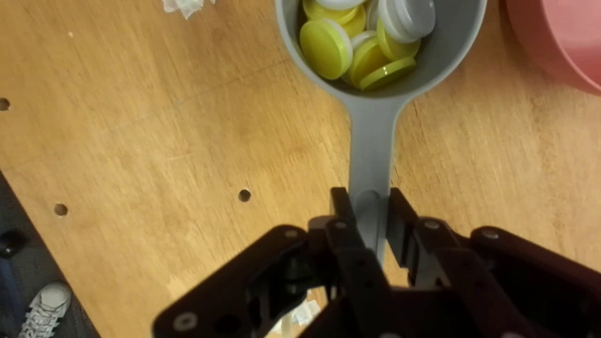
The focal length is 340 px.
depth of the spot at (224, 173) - 25 cm
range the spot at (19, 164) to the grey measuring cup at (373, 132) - 25 cm
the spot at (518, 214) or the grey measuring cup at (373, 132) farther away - the spot at (518, 214)
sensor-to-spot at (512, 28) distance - 25 cm
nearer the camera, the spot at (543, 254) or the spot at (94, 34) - the spot at (543, 254)
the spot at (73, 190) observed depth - 25 cm
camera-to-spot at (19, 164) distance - 24 cm
